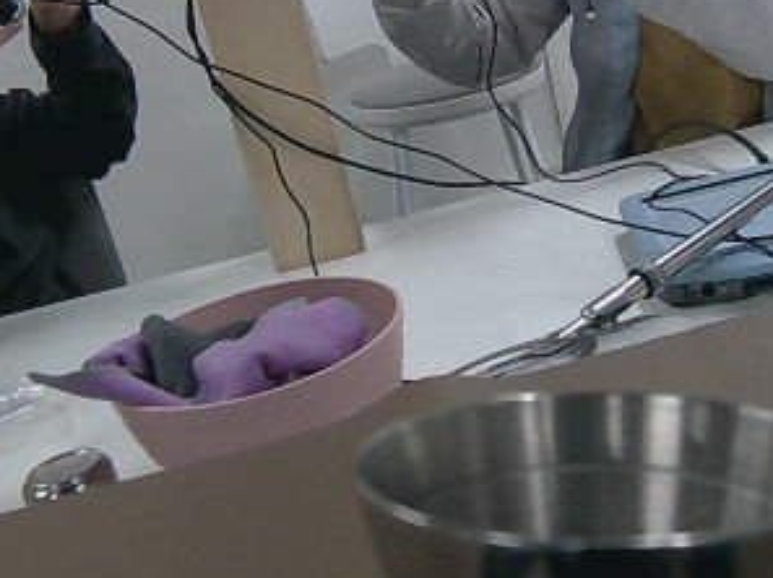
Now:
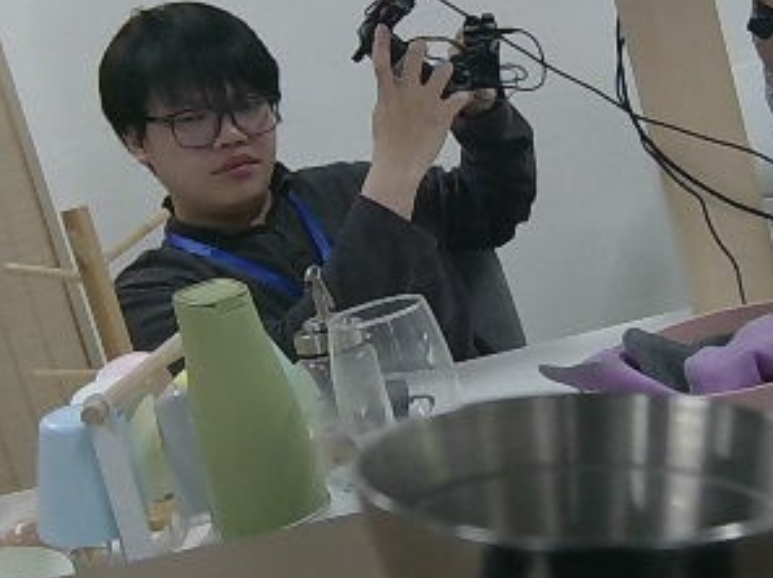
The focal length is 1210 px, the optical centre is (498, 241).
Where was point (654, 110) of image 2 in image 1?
[221, 54]
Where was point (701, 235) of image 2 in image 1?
[273, 183]
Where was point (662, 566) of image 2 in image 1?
on the gripper
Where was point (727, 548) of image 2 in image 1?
on the gripper
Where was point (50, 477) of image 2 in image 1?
out of view
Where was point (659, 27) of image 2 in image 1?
out of view
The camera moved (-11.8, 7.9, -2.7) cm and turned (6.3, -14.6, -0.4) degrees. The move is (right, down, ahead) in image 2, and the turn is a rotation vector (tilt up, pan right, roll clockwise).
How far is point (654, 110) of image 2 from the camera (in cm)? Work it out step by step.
In image 1: (221, 54)
Lens distortion: small
With the camera's turn undone = (221, 54) rotated by (-6.3, 14.6, 0.4) degrees = (536, 191)
Disparity in x = 536 - 654 = -118 px
Pixels from centre = 536 - 498 = 38 px
Depth = (focal length * move right - pixels from centre * move ahead) / disparity = (1210 * (-11.8) - 38 * (-2.7)) / (-118) = (-14278 - (-102.6)) / (-118) = -14175.4 / (-118) = 120.1 cm
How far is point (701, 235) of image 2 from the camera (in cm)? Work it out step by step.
In image 1: (273, 183)
Lens distortion: small
With the camera's turn undone = (273, 183) rotated by (-6.3, 14.6, 0.4) degrees = (584, 316)
Disparity in x = 584 - 701 = -117 px
Pixels from centre = 584 - 498 = 86 px
Depth = (focal length * move right - pixels from centre * move ahead) / disparity = (1210 * (-11.8) - 86 * (-2.7)) / (-117) = (-14278 - (-232.2)) / (-117) = -14045.8 / (-117) = 120.0 cm
